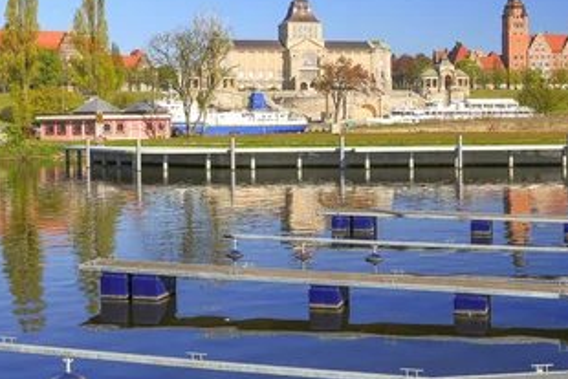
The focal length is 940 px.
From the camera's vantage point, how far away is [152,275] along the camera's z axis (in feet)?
77.6

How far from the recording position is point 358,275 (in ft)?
73.0

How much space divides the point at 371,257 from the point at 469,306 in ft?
25.5

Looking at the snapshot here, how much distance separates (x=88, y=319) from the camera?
74.2 feet

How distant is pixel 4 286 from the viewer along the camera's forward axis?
88.1 feet

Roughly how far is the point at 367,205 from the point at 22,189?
22811 mm

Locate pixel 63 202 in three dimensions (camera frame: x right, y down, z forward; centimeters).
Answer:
(-1181, 67, 5074)

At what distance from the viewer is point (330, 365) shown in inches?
729

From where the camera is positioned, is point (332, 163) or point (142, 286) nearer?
point (142, 286)

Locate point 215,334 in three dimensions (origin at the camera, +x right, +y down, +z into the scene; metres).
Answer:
(-1.51, 3.18, 21.06)

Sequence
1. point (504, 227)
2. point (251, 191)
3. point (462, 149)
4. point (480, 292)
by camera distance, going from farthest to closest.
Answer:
1. point (462, 149)
2. point (251, 191)
3. point (504, 227)
4. point (480, 292)

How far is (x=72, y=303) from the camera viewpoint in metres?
24.5

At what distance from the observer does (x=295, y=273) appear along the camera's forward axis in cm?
2263

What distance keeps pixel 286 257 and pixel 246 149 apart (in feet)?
131

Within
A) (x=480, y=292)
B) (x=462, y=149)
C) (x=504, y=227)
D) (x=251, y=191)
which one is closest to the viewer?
(x=480, y=292)

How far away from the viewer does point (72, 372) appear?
17827 millimetres

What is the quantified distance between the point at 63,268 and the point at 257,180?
35281 mm

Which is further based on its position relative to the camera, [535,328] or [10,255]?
[10,255]

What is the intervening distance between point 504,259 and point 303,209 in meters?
17.0

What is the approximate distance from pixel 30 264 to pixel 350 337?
45.3ft

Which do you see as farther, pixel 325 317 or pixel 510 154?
pixel 510 154

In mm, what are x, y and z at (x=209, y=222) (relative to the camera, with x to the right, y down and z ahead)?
(-3237, 1429, 41386)

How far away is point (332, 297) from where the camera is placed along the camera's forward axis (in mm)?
22602
